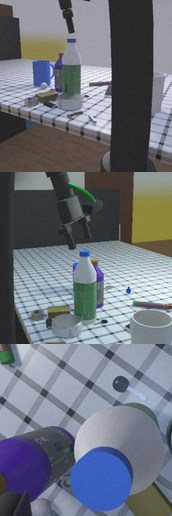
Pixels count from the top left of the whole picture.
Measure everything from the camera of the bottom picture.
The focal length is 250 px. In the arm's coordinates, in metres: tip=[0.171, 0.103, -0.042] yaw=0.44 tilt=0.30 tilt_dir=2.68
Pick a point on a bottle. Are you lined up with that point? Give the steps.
Bottle: at (109, 466)
Where the gripper would land: (139, 467)
Offset right in the image ~ -0.013 m
Offset up in the image ~ 0.010 m
Image right, in the arm's axes = (cos(yaw), sin(yaw)) = (cos(0.44), sin(0.44)) = (0.905, 0.426)
Image up, in the arm's axes = (-sin(yaw), cos(yaw)) = (-0.426, 0.905)
Move = offset right * image right + offset up * image up = -0.013 * (0.905, 0.426) + 0.010 * (-0.426, 0.905) = (-0.016, 0.004) m
New position = tip + move = (0.171, 0.103) + (-0.016, 0.004) = (0.155, 0.107) m
Distance to move = sqrt((-0.016)**2 + 0.004**2) = 0.016 m
Lined up (within 0.02 m)? 0.016 < 0.02, so yes
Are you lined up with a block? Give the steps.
Block: at (149, 502)
Where the gripper would land: (139, 467)
Offset right in the image ~ 0.005 m
Offset up in the image ~ -0.091 m
Image right, in the arm's axes = (cos(yaw), sin(yaw)) = (cos(0.44), sin(0.44)) = (0.905, 0.426)
Image up, in the arm's axes = (-sin(yaw), cos(yaw)) = (-0.426, 0.905)
Move = offset right * image right + offset up * image up = 0.005 * (0.905, 0.426) + (-0.091) * (-0.426, 0.905) = (0.043, -0.080) m
New position = tip + move = (0.171, 0.103) + (0.043, -0.080) = (0.214, 0.023) m
Distance to move = sqrt(0.043**2 + (-0.080)**2) = 0.091 m
Lined up (within 0.02 m)? 0.091 >= 0.02, so no
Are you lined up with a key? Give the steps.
Key: at (125, 386)
Where the gripper would land: (139, 467)
Offset right in the image ~ -0.027 m
Offset up in the image ~ 0.055 m
Image right, in the arm's axes = (cos(yaw), sin(yaw)) = (cos(0.44), sin(0.44)) = (0.905, 0.426)
Image up, in the arm's axes = (-sin(yaw), cos(yaw)) = (-0.426, 0.905)
Move = offset right * image right + offset up * image up = -0.027 * (0.905, 0.426) + 0.055 * (-0.426, 0.905) = (-0.048, 0.038) m
New position = tip + move = (0.171, 0.103) + (-0.048, 0.038) = (0.123, 0.141) m
Distance to move = sqrt((-0.048)**2 + 0.038**2) = 0.061 m
Lined up (within 0.02 m)? 0.061 >= 0.02, so no
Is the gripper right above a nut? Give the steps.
Nut: at (64, 483)
Where the gripper would land: (139, 467)
Offset right in the image ~ -0.113 m
Offset up in the image ~ -0.077 m
Image right, in the arm's axes = (cos(yaw), sin(yaw)) = (cos(0.44), sin(0.44)) = (0.905, 0.426)
Image up, in the arm's axes = (-sin(yaw), cos(yaw)) = (-0.426, 0.905)
Move = offset right * image right + offset up * image up = -0.113 * (0.905, 0.426) + (-0.077) * (-0.426, 0.905) = (-0.069, -0.118) m
New position = tip + move = (0.171, 0.103) + (-0.069, -0.118) = (0.102, -0.015) m
Distance to move = sqrt((-0.069)**2 + (-0.118)**2) = 0.137 m
Lined up (within 0.02 m)? 0.137 >= 0.02, so no
